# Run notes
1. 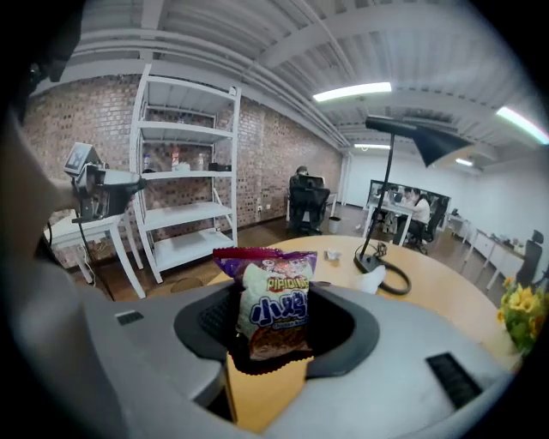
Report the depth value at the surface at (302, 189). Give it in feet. About 5 feet.
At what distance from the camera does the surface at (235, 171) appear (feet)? That's 5 feet.
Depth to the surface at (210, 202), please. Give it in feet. Estimated at 6 feet.
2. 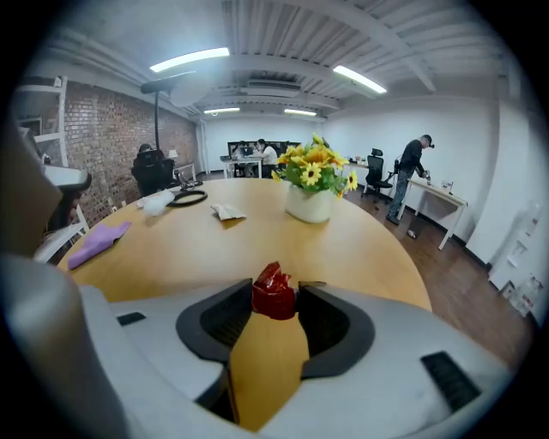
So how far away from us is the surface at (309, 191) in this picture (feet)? Looks like 1 foot.
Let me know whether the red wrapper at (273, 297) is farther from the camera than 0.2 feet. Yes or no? Yes.
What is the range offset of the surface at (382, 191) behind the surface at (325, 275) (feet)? That's about 10 feet.
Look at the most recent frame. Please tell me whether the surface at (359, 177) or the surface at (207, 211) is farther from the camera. The surface at (359, 177) is more distant.
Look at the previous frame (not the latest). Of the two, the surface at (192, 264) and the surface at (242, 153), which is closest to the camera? The surface at (192, 264) is closer.
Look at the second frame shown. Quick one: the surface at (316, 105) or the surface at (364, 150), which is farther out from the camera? Looks like the surface at (316, 105).
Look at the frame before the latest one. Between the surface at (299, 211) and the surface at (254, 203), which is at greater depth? the surface at (254, 203)
